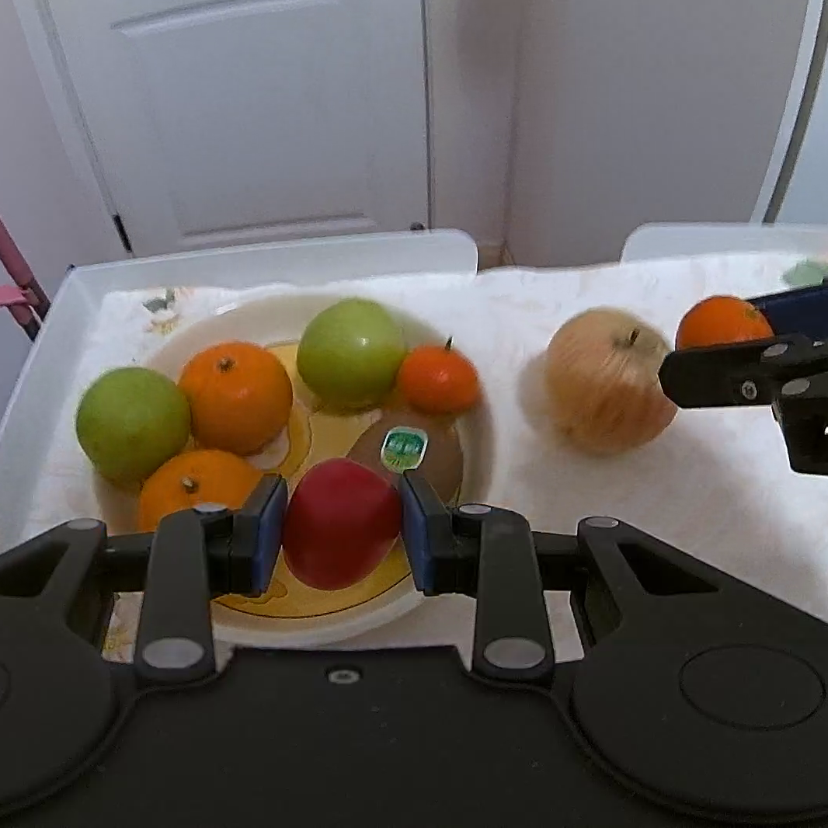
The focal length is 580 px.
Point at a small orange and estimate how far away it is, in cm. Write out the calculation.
Pixel: (236, 387)
Edges: (221, 344), (256, 452)
Size in the image = √((256 − 221)² + (452 − 344)²) = 114 px
Real size ≈ 5.6 cm
Distance from the camera = focal length × real size ÷ size in the image = 580 × 5.6 ÷ 114 = 28.5 cm
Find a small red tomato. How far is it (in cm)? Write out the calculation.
Pixel: (439, 380)
Edges: (399, 389), (476, 371)
Size in the image = √((476 − 399)² + (389 − 371)²) = 79 px
Real size ≈ 3.7 cm
Distance from the camera = focal length × real size ÷ size in the image = 580 × 3.7 ÷ 79 = 27.2 cm
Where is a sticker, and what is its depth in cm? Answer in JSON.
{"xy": [405, 447], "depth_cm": 24.2}
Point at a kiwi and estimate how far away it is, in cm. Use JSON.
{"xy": [443, 457], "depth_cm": 24.3}
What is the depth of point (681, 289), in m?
0.35
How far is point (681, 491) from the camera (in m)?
0.26
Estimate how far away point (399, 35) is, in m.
1.03
